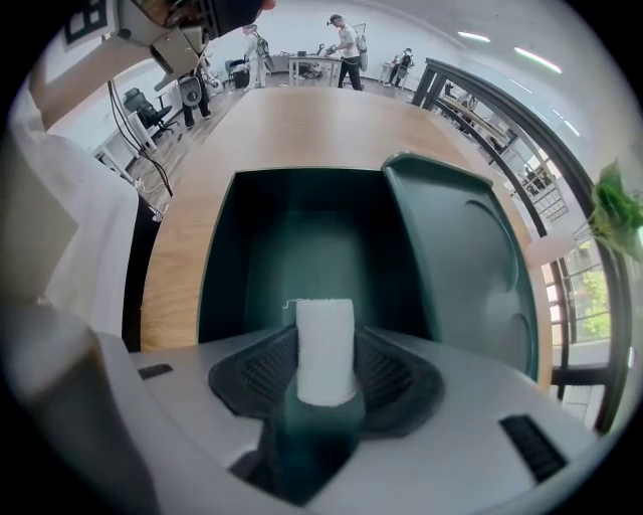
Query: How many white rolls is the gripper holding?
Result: Just one.
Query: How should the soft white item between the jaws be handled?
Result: Grip it gently so that it isn't squashed, and keep its loose thread from snagging.
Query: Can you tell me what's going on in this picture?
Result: A gripper with black fingers holds a white roll by an open dark green box on a light wooden table, with people and desks in the background of a bright room.
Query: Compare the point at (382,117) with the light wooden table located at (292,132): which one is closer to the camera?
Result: the light wooden table located at (292,132)
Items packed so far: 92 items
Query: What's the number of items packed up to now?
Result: So far, 92 items have been packed.
